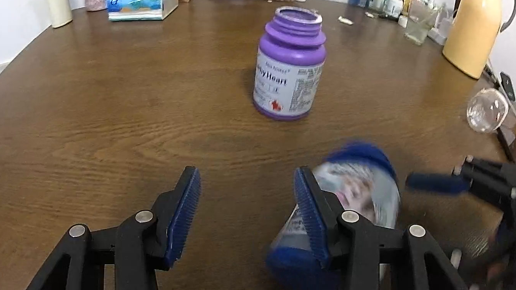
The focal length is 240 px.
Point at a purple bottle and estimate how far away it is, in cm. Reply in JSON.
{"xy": [291, 54], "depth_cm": 19.2}
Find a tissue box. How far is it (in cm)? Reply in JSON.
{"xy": [137, 3], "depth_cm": 40.2}
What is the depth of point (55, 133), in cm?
19.3
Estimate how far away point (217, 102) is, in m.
0.251
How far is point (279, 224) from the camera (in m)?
0.154
